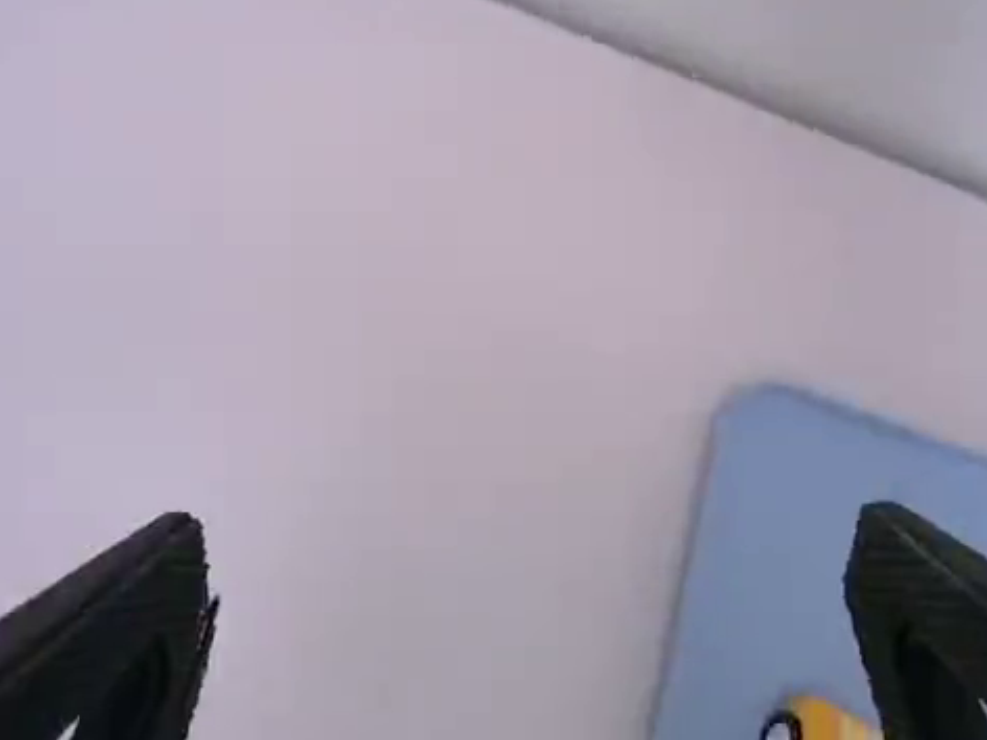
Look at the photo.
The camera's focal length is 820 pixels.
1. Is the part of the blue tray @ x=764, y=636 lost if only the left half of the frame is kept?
yes
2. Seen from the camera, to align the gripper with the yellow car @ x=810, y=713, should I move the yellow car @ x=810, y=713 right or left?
left
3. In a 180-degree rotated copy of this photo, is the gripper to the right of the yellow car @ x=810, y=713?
yes
